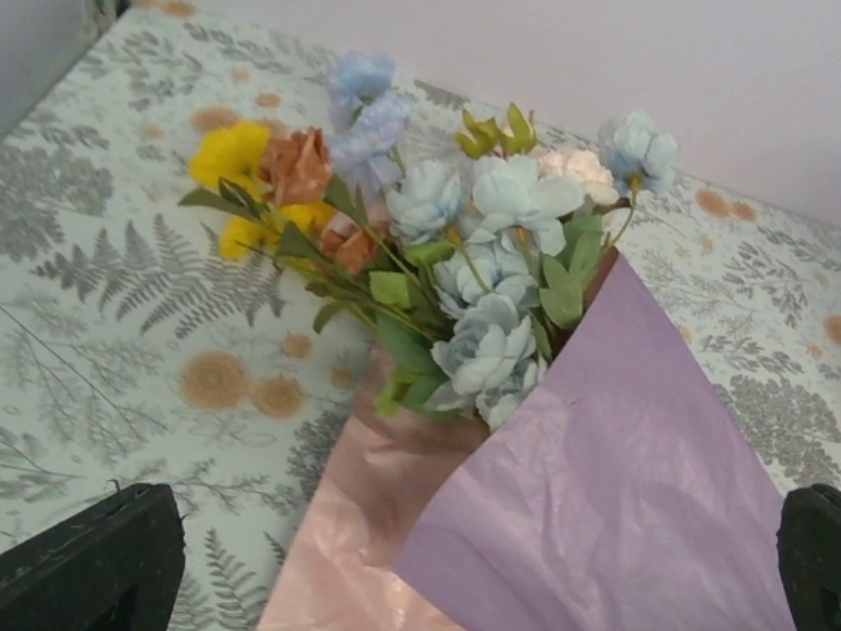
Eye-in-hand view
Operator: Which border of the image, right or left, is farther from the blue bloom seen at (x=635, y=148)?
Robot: Left.
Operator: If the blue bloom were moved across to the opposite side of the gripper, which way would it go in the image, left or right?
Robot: Left.
